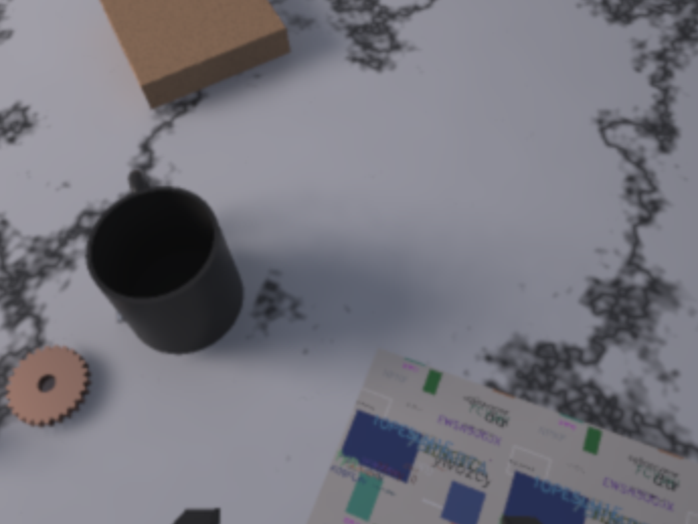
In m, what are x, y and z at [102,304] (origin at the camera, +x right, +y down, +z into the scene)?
(-0.167, 0.028, 0.493)

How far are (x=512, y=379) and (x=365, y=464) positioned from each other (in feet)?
0.340

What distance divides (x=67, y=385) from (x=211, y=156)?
7.61 inches

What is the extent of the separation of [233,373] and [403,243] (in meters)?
0.143

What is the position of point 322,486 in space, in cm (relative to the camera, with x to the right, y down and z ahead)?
(-1.6, 12.9, 42.8)

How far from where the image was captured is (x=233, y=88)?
1.895 feet

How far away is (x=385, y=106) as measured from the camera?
0.560 m

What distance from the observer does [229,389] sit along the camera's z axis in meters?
0.459

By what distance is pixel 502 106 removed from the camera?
0.553 m

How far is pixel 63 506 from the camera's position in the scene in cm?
43.2

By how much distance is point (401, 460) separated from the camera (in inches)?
17.04

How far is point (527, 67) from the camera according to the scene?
22.43 inches

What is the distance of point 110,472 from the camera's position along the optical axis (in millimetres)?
439
